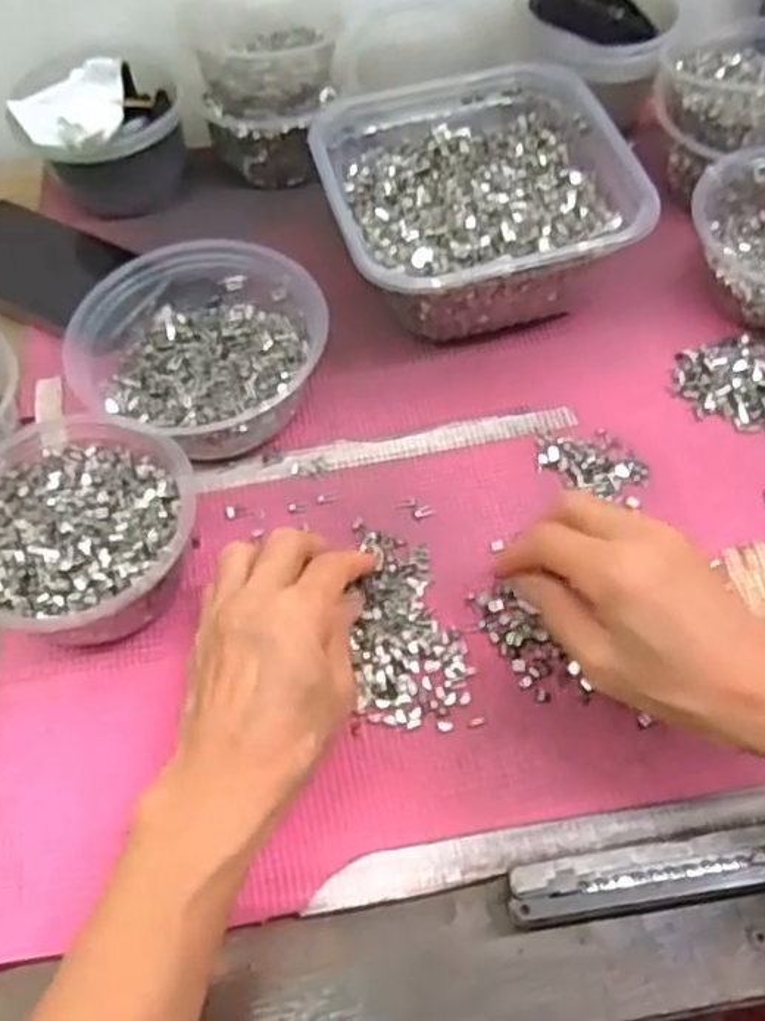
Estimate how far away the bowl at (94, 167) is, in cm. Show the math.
Endpoints: (10, 129), (183, 129)
Real size ≈ 11.5 cm
Apparent size = 183 - 10 = 173 px
Focal length ≈ 880 px
Depth = focal length * real size / apparent size = 880 * 11.5 / 173 = 58.5 cm
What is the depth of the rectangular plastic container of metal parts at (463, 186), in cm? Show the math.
Endpoints: (343, 239), (641, 164)
Real size ≈ 19.0 cm
Apparent size = sqrt((641 - 343)^2 + (239 - 164)^2) = 307 px
Depth = focal length * real size / apparent size = 880 * 19.0 / 307 = 54.5 cm
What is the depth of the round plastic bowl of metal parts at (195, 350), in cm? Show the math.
Endpoints: (62, 350), (325, 350)
Real size ≈ 15.0 cm
Apparent size = 325 - 62 = 263 px
Depth = focal length * real size / apparent size = 880 * 15.0 / 263 = 50.2 cm
